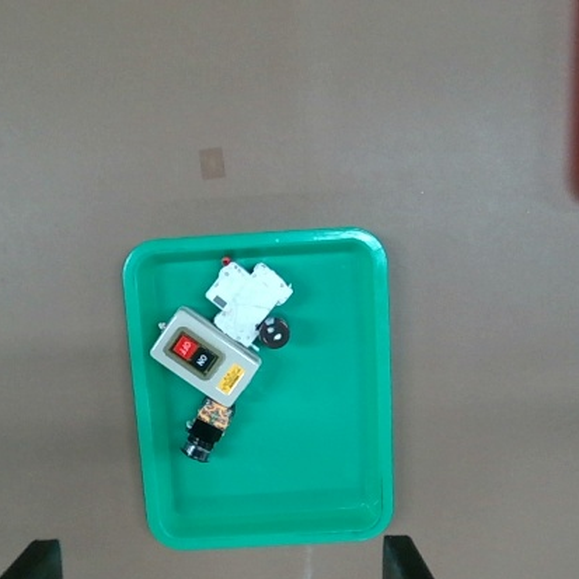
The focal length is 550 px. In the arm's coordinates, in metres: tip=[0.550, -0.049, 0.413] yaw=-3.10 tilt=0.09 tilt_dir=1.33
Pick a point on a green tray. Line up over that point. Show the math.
Green tray: at (297, 473)
Spot straight below the gripper: (258, 339)
Error right in the image ≈ 0.040 m
Error up in the image ≈ -0.157 m
Image right, in the arm's axes = (cos(yaw), sin(yaw)) = (cos(-3.10), sin(-3.10)) = (-0.999, -0.042)
Image up, in the arm's axes = (-sin(yaw), cos(yaw)) = (0.042, -0.999)
Move = error right * image right + error up * image up = 0.040 * (-0.999, -0.042) + (-0.157) * (0.042, -0.999) = (-0.047, 0.155) m
Target = tip + move = (0.550, -0.049) + (-0.047, 0.155) = (0.503, 0.106) m
Distance to move = sqrt((-0.047)^2 + 0.155^2) = 0.162 m
Lined up to begin with (within 0.02 m)? 0.162 >= 0.02, so no
